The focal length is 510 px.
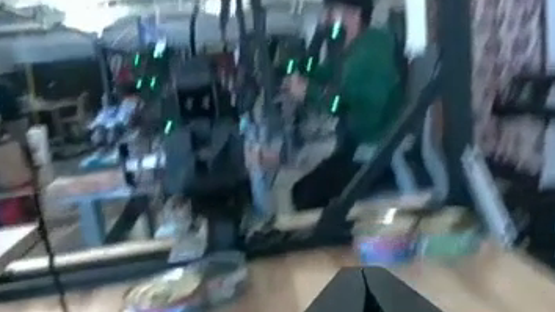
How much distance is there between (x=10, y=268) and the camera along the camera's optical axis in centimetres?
77.9

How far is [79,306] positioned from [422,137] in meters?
0.538

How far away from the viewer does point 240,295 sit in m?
0.613

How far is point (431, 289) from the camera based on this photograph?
1.808ft

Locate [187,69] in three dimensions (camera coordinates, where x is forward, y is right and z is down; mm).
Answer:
(585, -98, -94)

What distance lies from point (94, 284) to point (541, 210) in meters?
0.677

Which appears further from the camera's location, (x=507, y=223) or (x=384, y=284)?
(x=507, y=223)

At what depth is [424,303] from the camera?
8.2 centimetres

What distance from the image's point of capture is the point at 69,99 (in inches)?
150.93

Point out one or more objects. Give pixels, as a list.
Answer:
- seated person (356,74)

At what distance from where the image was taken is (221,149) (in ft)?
1.867

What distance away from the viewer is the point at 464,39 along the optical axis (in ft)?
2.312

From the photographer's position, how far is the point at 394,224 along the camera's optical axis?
0.666 meters

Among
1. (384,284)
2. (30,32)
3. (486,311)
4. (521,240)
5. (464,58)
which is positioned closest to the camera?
(384,284)

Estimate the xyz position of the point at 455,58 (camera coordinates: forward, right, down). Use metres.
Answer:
(0.710, 0.251, -0.136)

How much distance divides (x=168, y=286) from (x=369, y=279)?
51.0 cm

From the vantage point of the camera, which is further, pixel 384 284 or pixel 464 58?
pixel 464 58

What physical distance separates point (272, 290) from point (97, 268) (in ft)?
0.917
